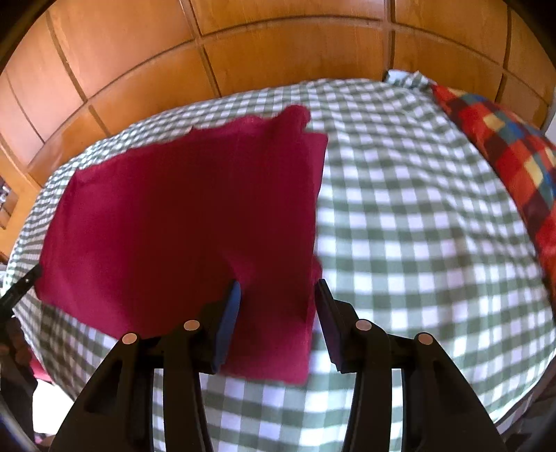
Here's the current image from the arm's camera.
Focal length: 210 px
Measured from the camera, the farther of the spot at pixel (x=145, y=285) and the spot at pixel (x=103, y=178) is the spot at pixel (x=103, y=178).
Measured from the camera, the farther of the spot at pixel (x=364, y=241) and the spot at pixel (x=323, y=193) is the spot at pixel (x=323, y=193).
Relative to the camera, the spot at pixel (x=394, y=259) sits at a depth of 153 mm.
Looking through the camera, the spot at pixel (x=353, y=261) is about 158 mm away.
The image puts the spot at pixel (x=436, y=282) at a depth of 135 mm.
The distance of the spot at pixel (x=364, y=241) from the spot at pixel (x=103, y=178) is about 328 mm.
